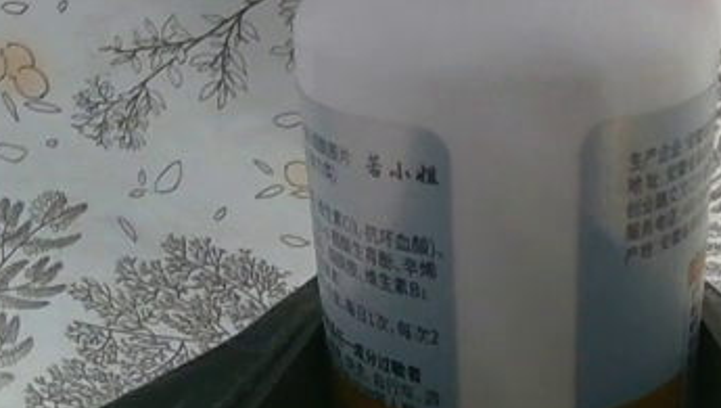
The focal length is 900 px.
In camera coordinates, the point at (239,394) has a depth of 9.4 centimetres.
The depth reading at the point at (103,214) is 23.1 centimetres.
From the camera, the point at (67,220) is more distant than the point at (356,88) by 14.6 centimetres.
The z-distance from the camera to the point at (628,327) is 9.5 centimetres.
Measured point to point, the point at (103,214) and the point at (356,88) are 15.4 centimetres apart.
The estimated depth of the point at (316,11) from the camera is 9.4 centimetres.
